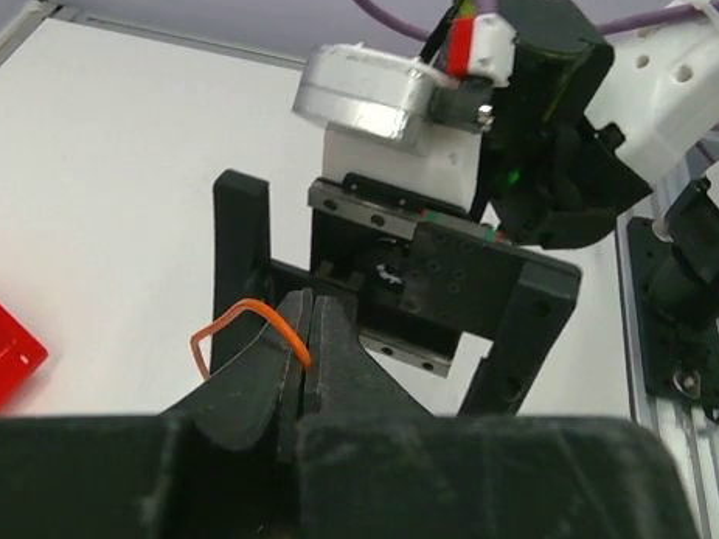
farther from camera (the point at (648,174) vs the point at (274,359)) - the point at (648,174)
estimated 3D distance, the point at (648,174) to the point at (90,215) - 0.472 m
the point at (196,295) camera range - 0.527 m
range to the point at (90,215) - 0.562 m
